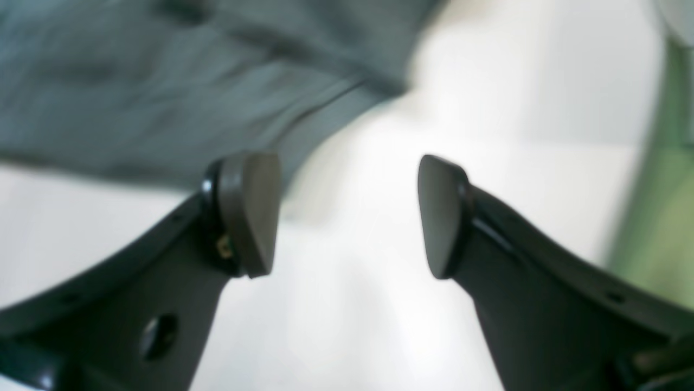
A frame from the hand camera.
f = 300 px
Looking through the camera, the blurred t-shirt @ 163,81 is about 18.4 centimetres away.
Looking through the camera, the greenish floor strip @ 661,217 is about 24.6 centimetres away.
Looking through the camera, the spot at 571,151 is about 23.1 centimetres away.
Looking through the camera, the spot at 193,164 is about 18.3 centimetres away.
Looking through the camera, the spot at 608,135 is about 23.8 centimetres away.
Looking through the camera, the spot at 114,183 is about 17.4 centimetres away.
